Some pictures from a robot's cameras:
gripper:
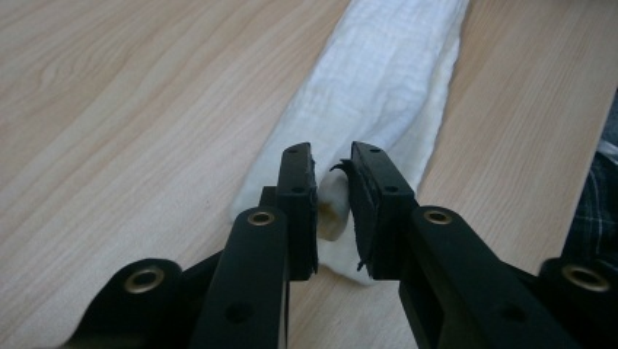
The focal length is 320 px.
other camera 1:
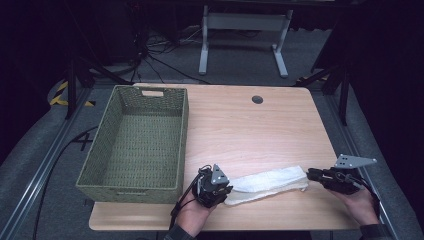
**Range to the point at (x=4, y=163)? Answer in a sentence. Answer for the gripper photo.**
The camera sees the point at (x=4, y=163) at a depth of 0.15 metres.

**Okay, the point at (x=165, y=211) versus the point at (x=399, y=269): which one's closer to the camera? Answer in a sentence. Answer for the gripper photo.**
In the comparison between the point at (x=165, y=211) and the point at (x=399, y=269), the closer to the camera is the point at (x=399, y=269).

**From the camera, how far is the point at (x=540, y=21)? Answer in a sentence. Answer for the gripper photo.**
The point at (x=540, y=21) lies at roughly 0.24 metres from the camera.

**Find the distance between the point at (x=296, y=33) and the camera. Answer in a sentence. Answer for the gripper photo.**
Looking through the camera, the point at (x=296, y=33) is about 0.21 metres away.

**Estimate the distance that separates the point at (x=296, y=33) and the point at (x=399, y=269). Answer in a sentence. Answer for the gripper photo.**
As the crow flies, the point at (x=296, y=33) to the point at (x=399, y=269) is 0.18 metres.

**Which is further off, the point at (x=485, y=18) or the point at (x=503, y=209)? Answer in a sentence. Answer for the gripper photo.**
Between the point at (x=485, y=18) and the point at (x=503, y=209), the greater distance from the camera belongs to the point at (x=485, y=18).

